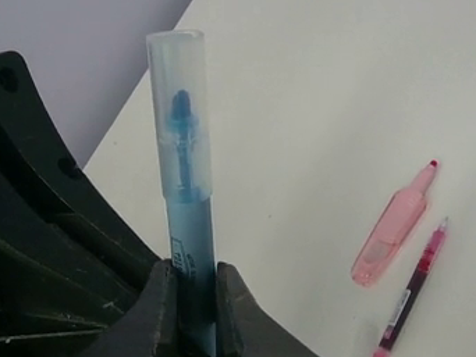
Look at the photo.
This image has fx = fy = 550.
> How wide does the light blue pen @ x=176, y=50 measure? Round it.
1 cm.
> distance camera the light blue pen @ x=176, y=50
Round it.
11 cm.
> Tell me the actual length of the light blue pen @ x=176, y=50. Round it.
7 cm.
